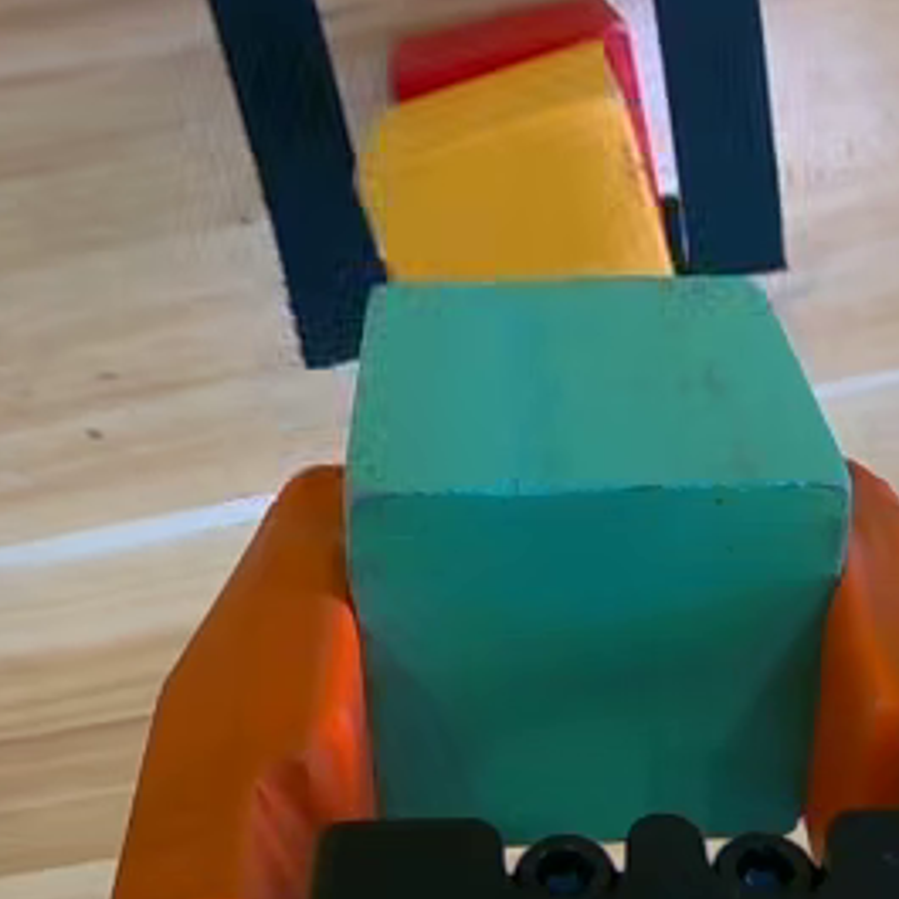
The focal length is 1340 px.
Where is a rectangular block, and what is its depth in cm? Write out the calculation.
Position in the image: (598, 476)
Edge pixels: (351, 566), (843, 551)
Apparent span = sqrt((843 - 351)^2 + (566 - 551)^2) = 492 px
Real span: about 4.1 cm
Depth = focal length * real span / apparent span = 1340 * 4.1 / 492 = 11.2 cm
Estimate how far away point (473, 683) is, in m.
0.118
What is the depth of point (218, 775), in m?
0.097
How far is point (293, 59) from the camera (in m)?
0.254
